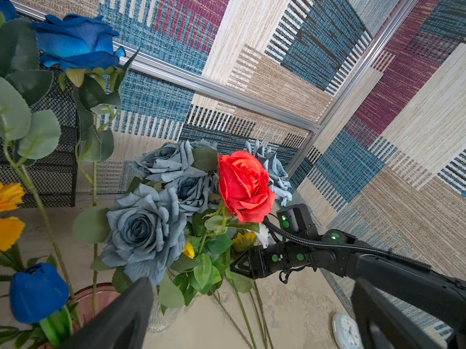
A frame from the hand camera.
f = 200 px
Q: What is the current distance between the fingertips and the pink vase at (x=84, y=297)? Tell me briefly.
A: Measured at the fingertips, my distance to the pink vase at (x=84, y=297) is 27.1 cm.
Q: Should the hand be moved left or right to match up with the blue tulip at (x=40, y=290)? Tell me briefly.
A: With the gripper as reference, the blue tulip at (x=40, y=290) sits to the left.
Q: How much does the wrist need to advance for the fingertips to be even with the blue tulip at (x=40, y=290)? Tell me briefly.
A: The axial distance from the jaws to the blue tulip at (x=40, y=290) is 4.0 cm.
